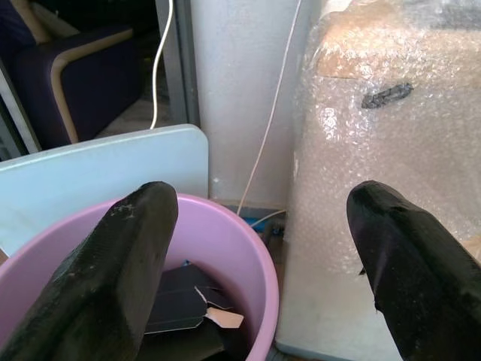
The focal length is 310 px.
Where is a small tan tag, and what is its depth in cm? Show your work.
Position in the image: (222, 317)
Endpoints: (206, 315), (241, 323)
Size in the image = sqrt((241 - 206)**2 + (323 - 315)**2) = 36 px
Real size ~ 4.6 cm
Depth = focal length * real size / size in the image = 310 * 4.6 / 36 = 39.6 cm
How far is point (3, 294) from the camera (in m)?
0.353
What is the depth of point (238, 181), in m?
1.064
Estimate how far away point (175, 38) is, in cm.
80.2
